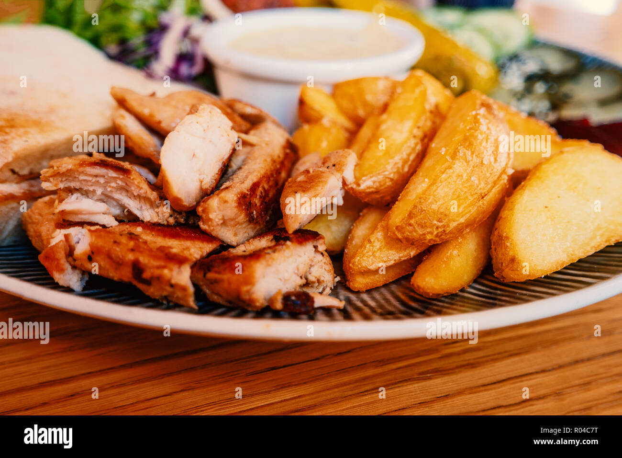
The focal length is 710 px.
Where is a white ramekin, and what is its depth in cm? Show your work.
Location: (292, 74)
Edges: (214, 66), (423, 45)
Apparent size = sqrt((423 - 214)**2 + (66 - 45)**2) = 210 px
Real size ~ 7.3 cm
Depth = focal length * real size / apparent size = 710 * 7.3 / 210 = 24.7 cm
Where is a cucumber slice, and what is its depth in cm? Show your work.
Location: (503, 28)
Edges: (472, 12), (528, 43)
Apparent size = sqrt((528 - 472)**2 + (43 - 12)**2) = 64 px
Real size ~ 3.1 cm
Depth = focal length * real size / apparent size = 710 * 3.1 / 64 = 34.4 cm
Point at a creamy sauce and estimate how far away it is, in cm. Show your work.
Location: (318, 42)
Edges: (229, 43), (400, 41)
Apparent size = sqrt((400 - 229)**2 + (43 - 41)**2) = 171 px
Real size ~ 6.6 cm
Depth = focal length * real size / apparent size = 710 * 6.6 / 171 = 27.4 cm
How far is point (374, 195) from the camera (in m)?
0.19
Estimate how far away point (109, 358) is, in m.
0.18
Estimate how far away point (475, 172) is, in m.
0.17
